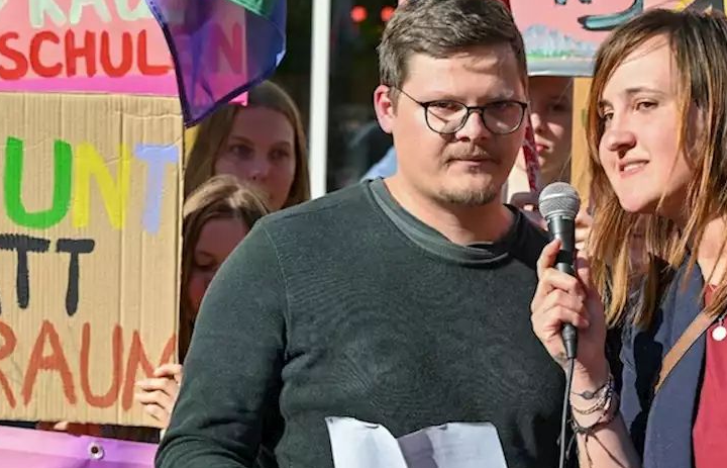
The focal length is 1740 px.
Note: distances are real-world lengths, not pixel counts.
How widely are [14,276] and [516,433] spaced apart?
1.43 meters

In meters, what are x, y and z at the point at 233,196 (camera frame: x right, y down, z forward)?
(-0.30, -0.09, 4.06)

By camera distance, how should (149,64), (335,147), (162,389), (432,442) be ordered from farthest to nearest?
1. (335,147)
2. (149,64)
3. (162,389)
4. (432,442)

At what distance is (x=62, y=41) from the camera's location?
169 inches

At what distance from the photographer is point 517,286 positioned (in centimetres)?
260

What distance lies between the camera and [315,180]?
8.30 metres

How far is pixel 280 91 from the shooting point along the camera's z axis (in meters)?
4.90

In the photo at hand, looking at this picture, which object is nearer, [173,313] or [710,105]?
[710,105]

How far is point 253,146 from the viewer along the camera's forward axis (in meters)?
4.74

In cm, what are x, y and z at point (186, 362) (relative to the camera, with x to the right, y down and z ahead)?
(-26, 19, 259)

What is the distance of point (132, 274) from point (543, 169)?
1.31 m

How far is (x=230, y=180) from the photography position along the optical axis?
4.13 m

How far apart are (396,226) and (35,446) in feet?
4.82

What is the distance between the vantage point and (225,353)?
252 cm

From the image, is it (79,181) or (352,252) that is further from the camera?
(79,181)

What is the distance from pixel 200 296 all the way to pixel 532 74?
1.03 metres

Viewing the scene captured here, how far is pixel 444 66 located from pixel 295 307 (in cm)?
42

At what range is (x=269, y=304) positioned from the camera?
2.54m

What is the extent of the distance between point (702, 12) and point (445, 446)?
0.73 metres

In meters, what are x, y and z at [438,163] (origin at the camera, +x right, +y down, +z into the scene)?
(0.11, -0.10, 2.57)

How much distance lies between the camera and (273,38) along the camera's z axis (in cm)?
369

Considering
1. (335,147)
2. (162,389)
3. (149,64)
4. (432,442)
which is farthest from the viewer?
(335,147)
